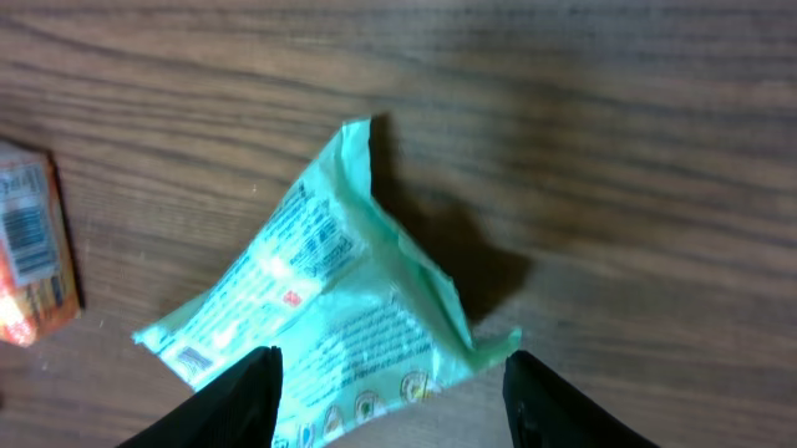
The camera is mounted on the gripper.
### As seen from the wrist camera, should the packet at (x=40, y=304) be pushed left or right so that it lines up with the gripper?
right

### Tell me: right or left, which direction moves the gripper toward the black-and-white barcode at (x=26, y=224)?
left

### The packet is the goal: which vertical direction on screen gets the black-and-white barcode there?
down

